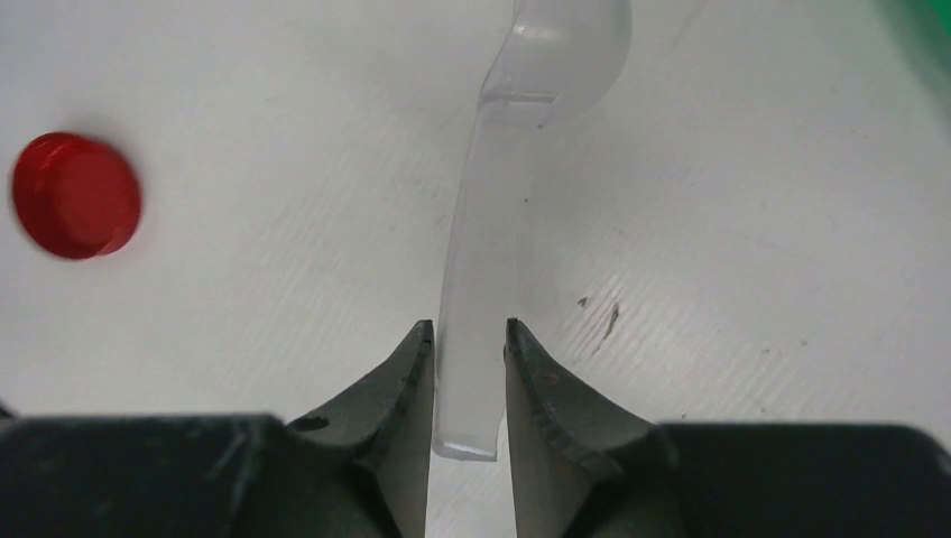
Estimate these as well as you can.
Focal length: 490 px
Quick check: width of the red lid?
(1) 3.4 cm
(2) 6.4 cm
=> 2
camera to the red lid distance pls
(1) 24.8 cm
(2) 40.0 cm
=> 1
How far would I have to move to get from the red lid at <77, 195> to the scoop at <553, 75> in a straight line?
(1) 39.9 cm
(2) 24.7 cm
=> 2
